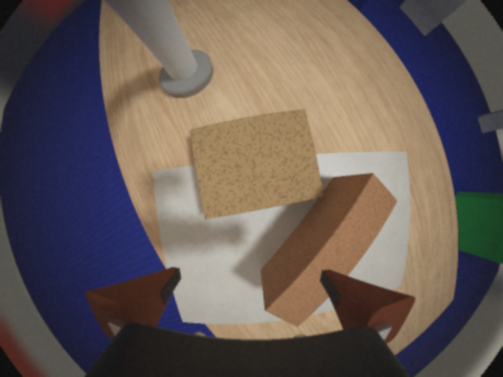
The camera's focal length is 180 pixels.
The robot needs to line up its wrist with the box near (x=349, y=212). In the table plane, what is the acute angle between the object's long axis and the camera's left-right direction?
Around 52°
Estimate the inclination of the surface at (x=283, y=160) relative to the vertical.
Around 90°
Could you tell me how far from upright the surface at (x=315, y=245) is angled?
Around 0°
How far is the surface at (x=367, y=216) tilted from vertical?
Around 90°
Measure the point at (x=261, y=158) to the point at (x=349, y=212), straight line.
Around 11 cm
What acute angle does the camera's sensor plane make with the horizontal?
Around 1°
